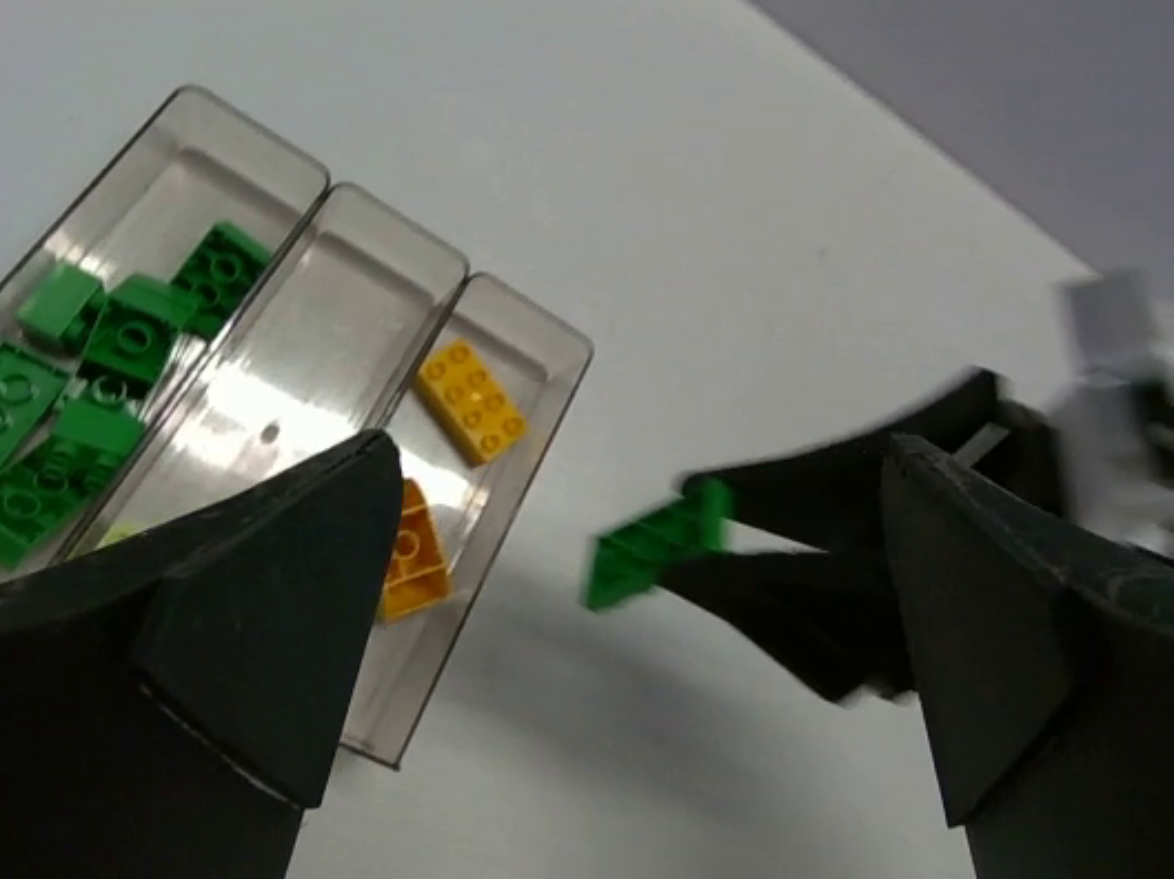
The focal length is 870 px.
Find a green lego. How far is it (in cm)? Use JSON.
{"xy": [682, 529], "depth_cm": 32.0}
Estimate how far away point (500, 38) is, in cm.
56.4
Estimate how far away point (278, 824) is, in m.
0.105
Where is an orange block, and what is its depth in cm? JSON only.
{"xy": [416, 578], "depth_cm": 42.2}
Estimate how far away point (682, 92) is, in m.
0.630
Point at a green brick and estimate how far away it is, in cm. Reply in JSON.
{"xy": [61, 311], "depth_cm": 37.3}
